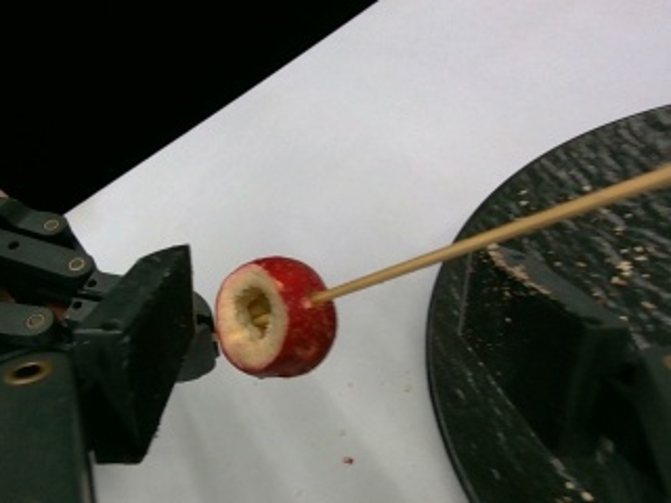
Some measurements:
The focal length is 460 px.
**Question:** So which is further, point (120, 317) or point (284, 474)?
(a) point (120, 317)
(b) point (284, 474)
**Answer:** b

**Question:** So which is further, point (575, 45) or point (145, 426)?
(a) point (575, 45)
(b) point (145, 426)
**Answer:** a

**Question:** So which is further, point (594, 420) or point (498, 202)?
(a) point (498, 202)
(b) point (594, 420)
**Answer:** a

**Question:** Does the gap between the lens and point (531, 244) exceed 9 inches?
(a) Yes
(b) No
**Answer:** b

